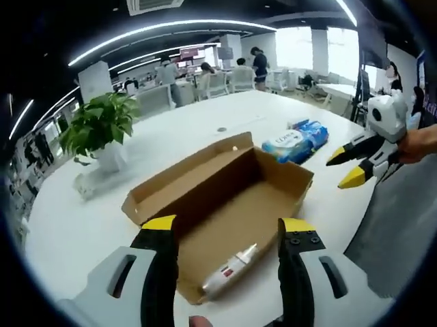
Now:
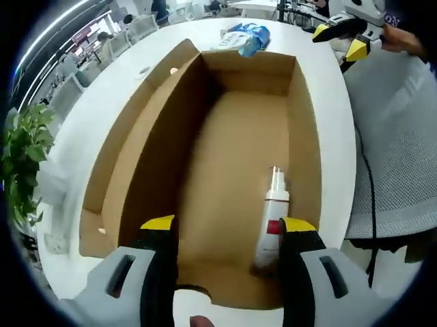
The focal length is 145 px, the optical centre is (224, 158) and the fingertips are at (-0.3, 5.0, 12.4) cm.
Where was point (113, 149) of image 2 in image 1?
[168, 177]
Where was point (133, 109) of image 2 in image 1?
[197, 158]
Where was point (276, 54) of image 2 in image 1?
[301, 168]
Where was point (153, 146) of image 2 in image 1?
[194, 195]
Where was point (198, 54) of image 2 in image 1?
[251, 147]
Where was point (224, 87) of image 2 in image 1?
[263, 177]
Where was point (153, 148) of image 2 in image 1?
[193, 196]
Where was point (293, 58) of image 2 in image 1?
[311, 174]
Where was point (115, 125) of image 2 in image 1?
[180, 163]
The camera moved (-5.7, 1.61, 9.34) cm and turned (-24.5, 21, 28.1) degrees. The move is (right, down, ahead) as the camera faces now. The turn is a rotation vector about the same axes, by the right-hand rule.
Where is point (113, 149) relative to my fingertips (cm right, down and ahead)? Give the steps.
Same point in image 1: (168, 177)
Lens distortion: too large to triangulate
Depth ≈ 20.6 cm
Right of the camera ≈ -20.3 cm
Down from the camera ≈ -1.6 cm
Offset = (right, down, depth) - fingertips = (-20.3, -1.6, 20.6) - (-0.3, 5.0, 12.4) = (-20.0, -6.6, 8.2) cm
Would the fingertips close on that exact spot? no
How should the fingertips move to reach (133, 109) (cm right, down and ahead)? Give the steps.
Same point in image 1: (197, 158)
Lens distortion: too large to triangulate
Depth ≈ 23.9 cm
Right of the camera ≈ -18.4 cm
Down from the camera ≈ -9.9 cm
Offset = (right, down, depth) - fingertips = (-18.4, -9.9, 23.9) - (-0.3, 5.0, 12.4) = (-18.1, -14.9, 11.5) cm
Would the fingertips close on that exact spot? no
